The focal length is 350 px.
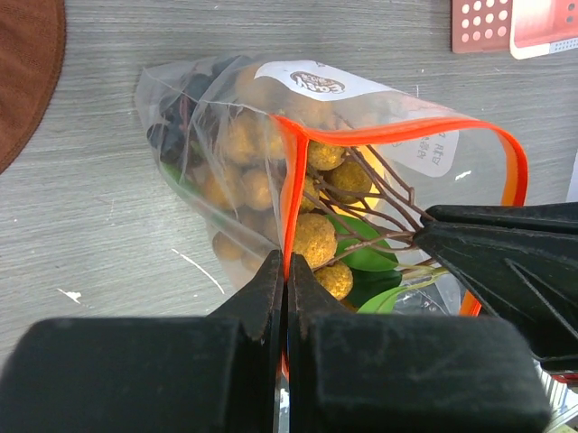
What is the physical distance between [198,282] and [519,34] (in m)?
0.486

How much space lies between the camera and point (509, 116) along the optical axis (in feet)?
1.671

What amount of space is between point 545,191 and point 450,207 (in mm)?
579

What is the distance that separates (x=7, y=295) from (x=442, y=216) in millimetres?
350

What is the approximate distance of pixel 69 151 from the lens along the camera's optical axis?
0.955ft

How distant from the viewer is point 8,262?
11.61 inches

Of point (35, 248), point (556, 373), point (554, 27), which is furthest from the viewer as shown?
point (554, 27)

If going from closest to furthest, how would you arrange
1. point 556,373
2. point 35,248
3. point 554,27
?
point 556,373, point 35,248, point 554,27

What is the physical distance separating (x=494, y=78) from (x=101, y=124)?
484 mm

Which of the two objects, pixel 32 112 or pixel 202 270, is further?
pixel 202 270

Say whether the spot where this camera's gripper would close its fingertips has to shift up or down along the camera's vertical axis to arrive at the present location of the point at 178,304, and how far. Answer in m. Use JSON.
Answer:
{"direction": "down", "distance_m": 0.075}

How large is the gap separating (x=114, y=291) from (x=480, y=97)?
1.653 feet

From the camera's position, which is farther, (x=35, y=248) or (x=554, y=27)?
(x=554, y=27)

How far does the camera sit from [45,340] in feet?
0.109

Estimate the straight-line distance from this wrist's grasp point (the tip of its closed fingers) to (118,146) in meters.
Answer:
0.228

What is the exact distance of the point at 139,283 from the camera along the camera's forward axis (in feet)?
1.143

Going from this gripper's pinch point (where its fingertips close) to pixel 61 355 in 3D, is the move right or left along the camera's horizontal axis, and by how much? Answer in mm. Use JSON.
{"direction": "left", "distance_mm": 19}

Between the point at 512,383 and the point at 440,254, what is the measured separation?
13.5 cm

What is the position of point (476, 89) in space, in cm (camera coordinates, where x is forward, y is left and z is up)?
(46.7, -24.9, 17.1)

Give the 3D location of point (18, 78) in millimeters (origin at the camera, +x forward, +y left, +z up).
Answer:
(260, 202, 104)

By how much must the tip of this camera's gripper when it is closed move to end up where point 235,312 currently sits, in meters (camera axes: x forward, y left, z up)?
(-0.065, 0.011, -0.006)

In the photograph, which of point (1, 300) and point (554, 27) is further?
point (554, 27)

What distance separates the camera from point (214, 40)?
31.4cm

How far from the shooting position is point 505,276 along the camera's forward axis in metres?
0.148

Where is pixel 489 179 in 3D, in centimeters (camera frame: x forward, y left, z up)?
(53.2, -30.4, 5.9)

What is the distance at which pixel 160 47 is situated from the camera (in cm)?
29.8

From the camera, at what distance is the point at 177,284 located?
36.6cm
